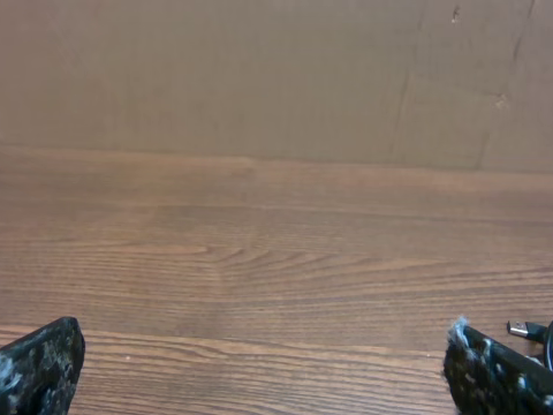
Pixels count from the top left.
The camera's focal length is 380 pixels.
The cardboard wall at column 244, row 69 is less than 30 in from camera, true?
yes
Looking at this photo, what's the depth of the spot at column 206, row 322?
approximately 12.3 in
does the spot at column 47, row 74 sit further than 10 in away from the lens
yes
